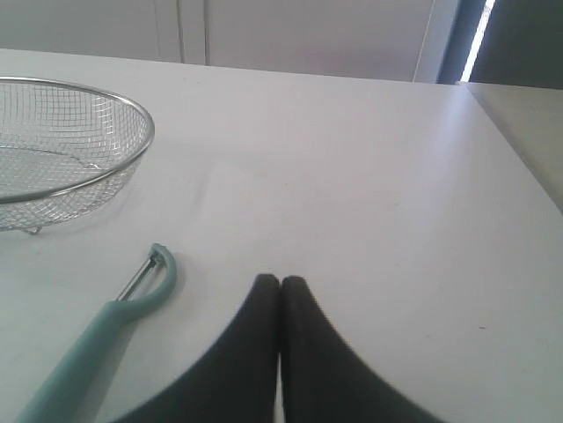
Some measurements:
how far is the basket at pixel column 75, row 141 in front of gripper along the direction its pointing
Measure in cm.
Roughly 36.2 cm.
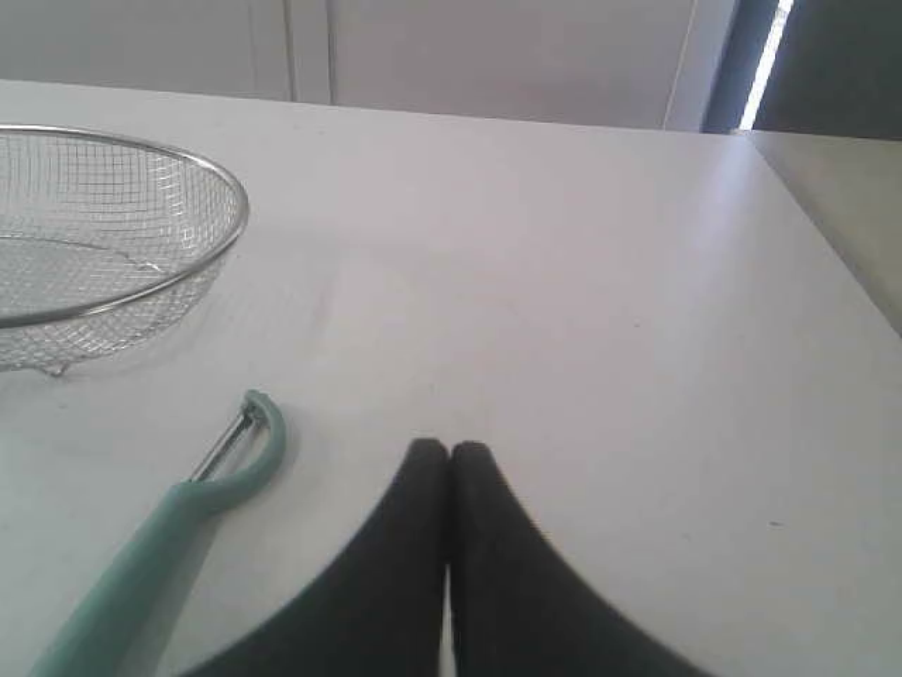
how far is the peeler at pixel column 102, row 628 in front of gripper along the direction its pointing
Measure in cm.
Roughly 8.6 cm.
